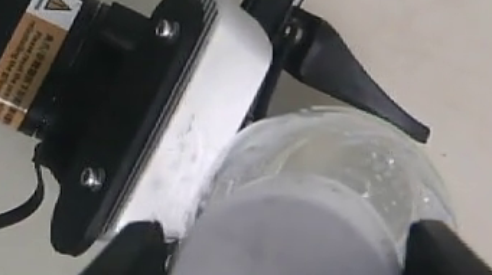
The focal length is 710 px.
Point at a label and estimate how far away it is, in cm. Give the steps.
Position in the image: (39, 36)
Edges: (7, 45), (51, 67)
Size in pixels = √((51 − 7)² + (67 − 45)²) = 49 px
Actual size ≈ 1.6 cm
Distance from the camera = focal length × actual size / size in pixels = 710 × 1.6 / 49 = 23.2 cm
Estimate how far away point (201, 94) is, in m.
0.19
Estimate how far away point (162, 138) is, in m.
0.19
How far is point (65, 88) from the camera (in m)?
0.25
